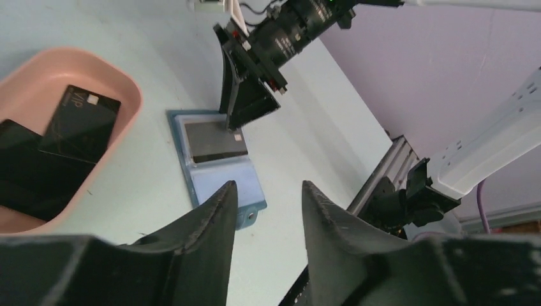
**The surface at (328, 294) to the surface at (85, 91), how far?**
Close to 0.344 meters.

**What's the range from the camera to the surface at (85, 91)?**
Close to 0.308 meters.

**I'd like the distance from the camera to the surface at (328, 294).**
0.075 meters.

**Estimate how far from the lens the surface at (463, 255) is.**
Close to 0.033 meters.

